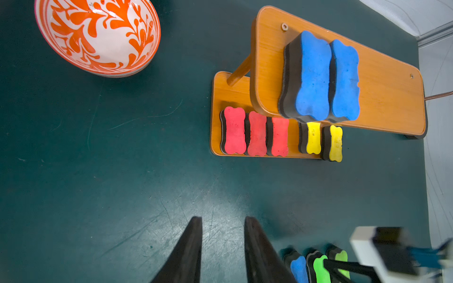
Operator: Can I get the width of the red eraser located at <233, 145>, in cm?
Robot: Maybe 3.5 centimeters.
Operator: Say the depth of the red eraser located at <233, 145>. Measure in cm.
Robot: Approximately 24.7 centimeters.
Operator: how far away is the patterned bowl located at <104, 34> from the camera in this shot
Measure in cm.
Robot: Roughly 20.7 centimeters.
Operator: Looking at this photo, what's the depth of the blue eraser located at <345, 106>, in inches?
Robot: Roughly 5.6 inches.
